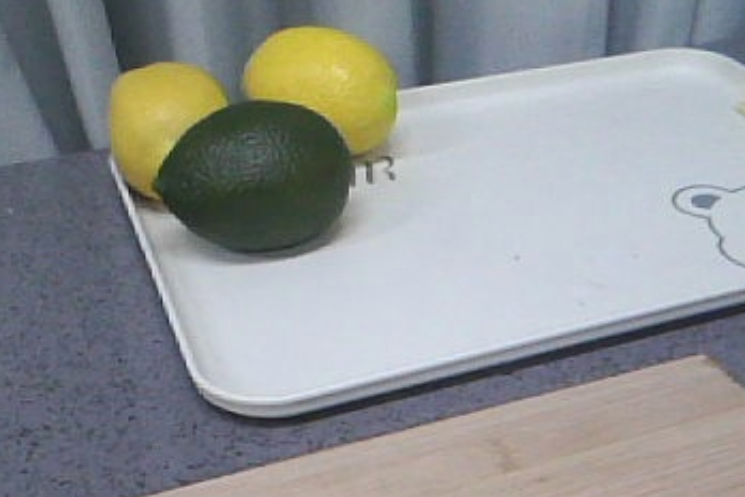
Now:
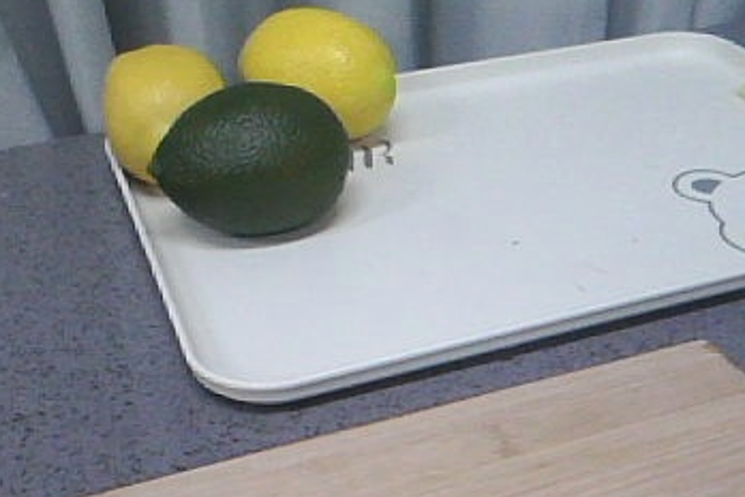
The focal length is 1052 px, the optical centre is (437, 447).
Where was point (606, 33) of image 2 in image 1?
[606, 49]
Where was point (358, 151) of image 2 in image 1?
[360, 166]
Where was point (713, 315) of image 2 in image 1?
[713, 330]
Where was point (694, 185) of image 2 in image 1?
[693, 200]
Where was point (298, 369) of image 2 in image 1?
[301, 383]
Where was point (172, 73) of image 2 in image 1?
[176, 91]
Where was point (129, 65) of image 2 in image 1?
[133, 83]
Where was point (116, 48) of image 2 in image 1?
[120, 65]
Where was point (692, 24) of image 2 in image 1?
[692, 40]
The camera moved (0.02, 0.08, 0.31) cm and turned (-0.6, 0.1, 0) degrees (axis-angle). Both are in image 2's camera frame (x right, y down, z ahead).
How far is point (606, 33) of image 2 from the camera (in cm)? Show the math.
In image 1: (606, 49)
Lens distortion: small
Without the rotation = (606, 49) rotated by (0.6, -0.1, 0) degrees = (605, 36)
Disparity in y = 36 - 33 = 3 px, too small to triangulate
Estimated depth ≈ 66.4 cm
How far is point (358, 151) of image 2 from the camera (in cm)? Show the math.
In image 1: (360, 166)
Lens distortion: small
Without the rotation = (360, 166) rotated by (0.6, -0.1, 0) degrees = (358, 154)
Disparity in y = 154 - 151 = 3 px, too small to triangulate
Estimated depth ≈ 53.6 cm
